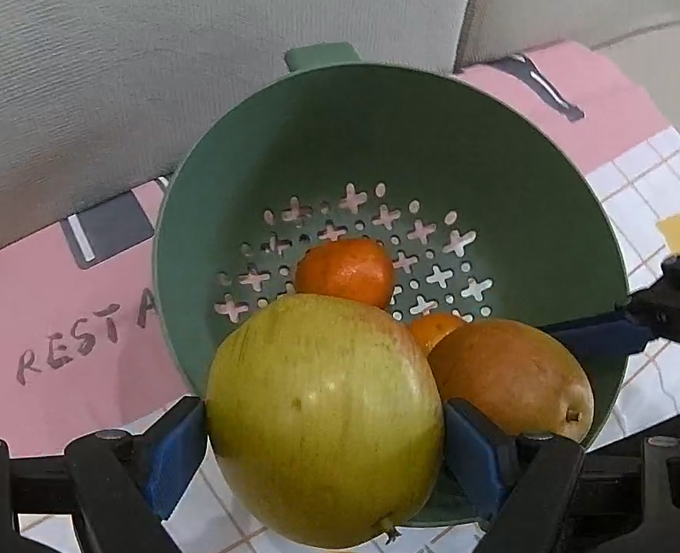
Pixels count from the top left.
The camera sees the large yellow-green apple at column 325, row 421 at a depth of 11 cm.
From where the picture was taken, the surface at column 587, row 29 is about 43 cm away.
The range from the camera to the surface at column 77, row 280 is 25 cm.
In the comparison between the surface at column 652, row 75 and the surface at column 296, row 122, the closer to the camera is the surface at column 296, row 122.
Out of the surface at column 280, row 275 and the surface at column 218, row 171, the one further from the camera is the surface at column 280, row 275.
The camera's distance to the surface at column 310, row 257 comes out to 25 cm.
